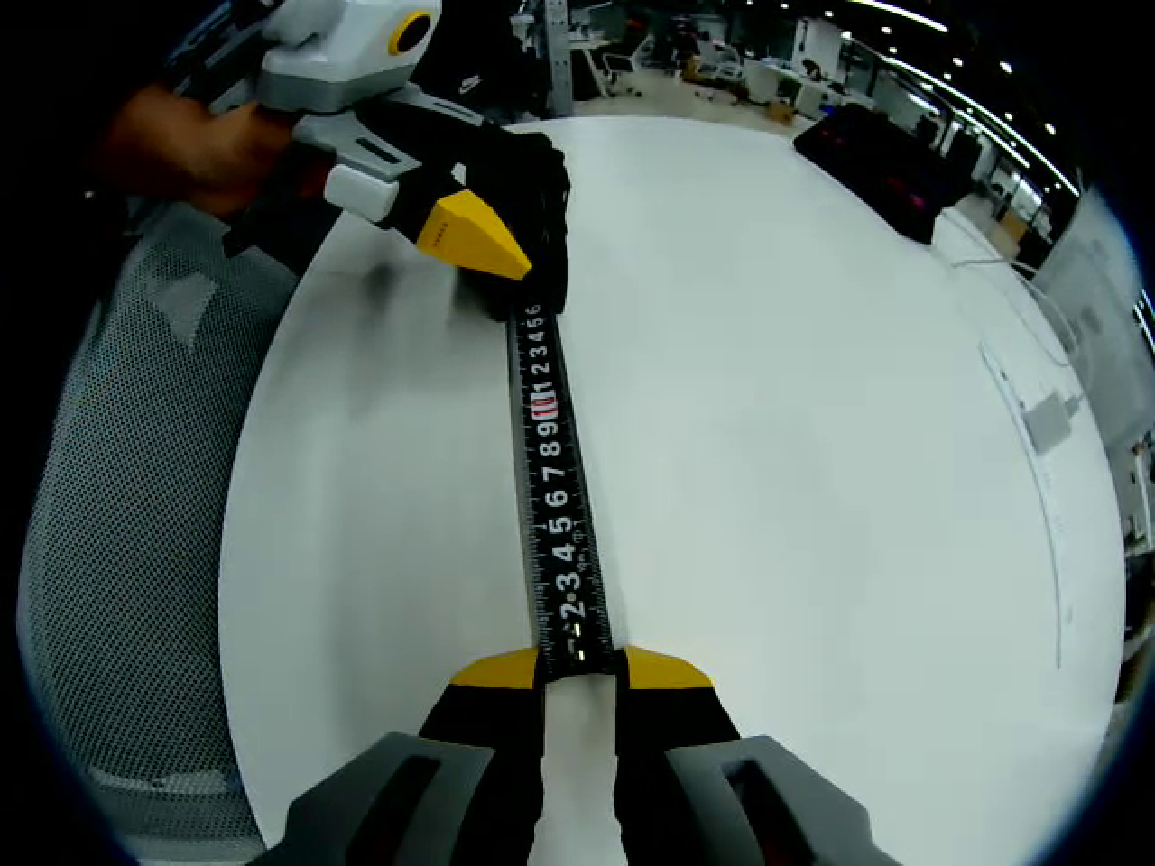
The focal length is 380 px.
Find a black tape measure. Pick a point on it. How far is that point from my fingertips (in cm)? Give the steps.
Where the fingertips would meet: pixel (592, 635), depth ≈ 12.5 cm
Black tape measure: pixel (574, 644), depth ≈ 10.7 cm
Ahead = object depth − fingertip depth = 10.7 − 12.5 = -1.8 cm
Right of the fingertips ≈ -0.6 cm
Down from the fingertips ≈ -0.6 cm
Straight-line distance = √(ahead² + right² + down²) = √((-1.8)² + (-0.6)² + (-0.6)²) = 2.0 cm
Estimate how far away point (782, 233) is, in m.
0.217
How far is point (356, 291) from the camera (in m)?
0.218
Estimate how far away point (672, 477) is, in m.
0.151
